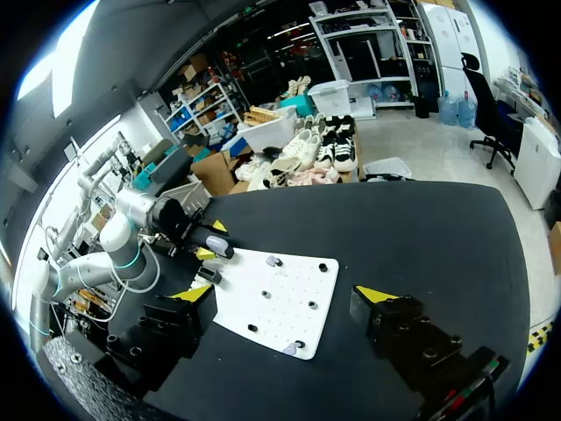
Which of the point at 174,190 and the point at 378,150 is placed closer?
the point at 174,190

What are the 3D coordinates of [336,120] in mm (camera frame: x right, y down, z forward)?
(332, -639, 1032)

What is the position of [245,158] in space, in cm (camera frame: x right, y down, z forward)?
(-45.0, -72.5, 204.8)

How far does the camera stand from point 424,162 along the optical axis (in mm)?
1298

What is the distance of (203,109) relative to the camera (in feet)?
10.157

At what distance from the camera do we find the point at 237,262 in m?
0.357

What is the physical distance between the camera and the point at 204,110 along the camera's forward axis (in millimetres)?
3141

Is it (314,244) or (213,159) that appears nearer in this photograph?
(314,244)

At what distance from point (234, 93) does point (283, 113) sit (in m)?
2.565

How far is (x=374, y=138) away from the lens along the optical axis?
184.5cm

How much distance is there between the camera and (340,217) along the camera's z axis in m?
0.342

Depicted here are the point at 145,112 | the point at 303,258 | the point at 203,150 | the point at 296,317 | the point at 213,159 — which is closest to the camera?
the point at 296,317

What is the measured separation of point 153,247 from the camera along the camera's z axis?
1.911 feet

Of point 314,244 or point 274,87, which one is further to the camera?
point 274,87

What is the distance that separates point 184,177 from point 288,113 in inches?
39.71

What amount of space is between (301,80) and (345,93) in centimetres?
49.3

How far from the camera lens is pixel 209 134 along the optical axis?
3511 millimetres

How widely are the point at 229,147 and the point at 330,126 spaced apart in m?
1.475

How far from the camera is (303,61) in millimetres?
2382

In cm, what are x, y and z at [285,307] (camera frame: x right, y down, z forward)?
(0.1, 13.2, 25.8)

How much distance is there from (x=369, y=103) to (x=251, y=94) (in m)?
2.867

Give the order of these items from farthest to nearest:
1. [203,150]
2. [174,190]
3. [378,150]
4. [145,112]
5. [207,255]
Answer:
[145,112]
[203,150]
[378,150]
[174,190]
[207,255]

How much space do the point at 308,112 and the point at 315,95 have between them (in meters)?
0.174
